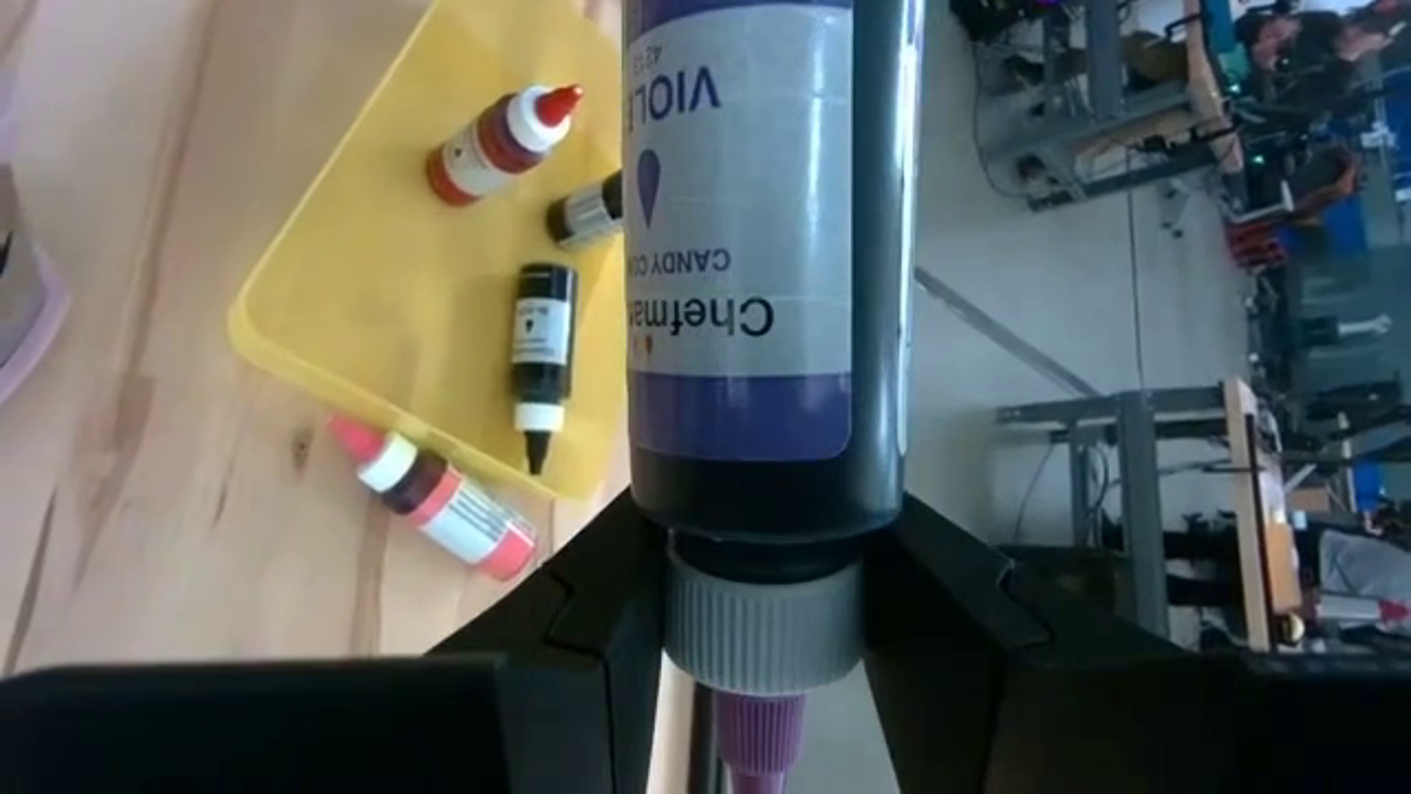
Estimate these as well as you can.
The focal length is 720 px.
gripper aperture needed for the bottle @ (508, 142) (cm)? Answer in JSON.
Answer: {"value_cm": 3.3}
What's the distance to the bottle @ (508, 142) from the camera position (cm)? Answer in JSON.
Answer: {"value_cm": 34.8}
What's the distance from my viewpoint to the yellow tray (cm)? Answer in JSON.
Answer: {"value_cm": 37.2}
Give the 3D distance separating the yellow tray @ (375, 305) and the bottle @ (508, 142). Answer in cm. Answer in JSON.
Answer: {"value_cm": 11.0}
